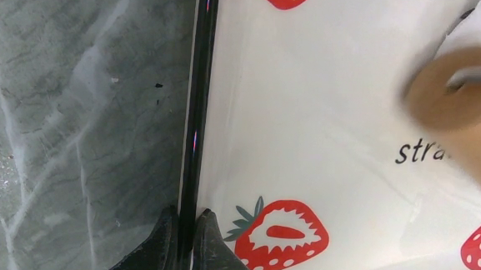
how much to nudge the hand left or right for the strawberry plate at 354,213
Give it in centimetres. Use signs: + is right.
8.5
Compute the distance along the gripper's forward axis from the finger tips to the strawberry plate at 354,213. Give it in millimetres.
26
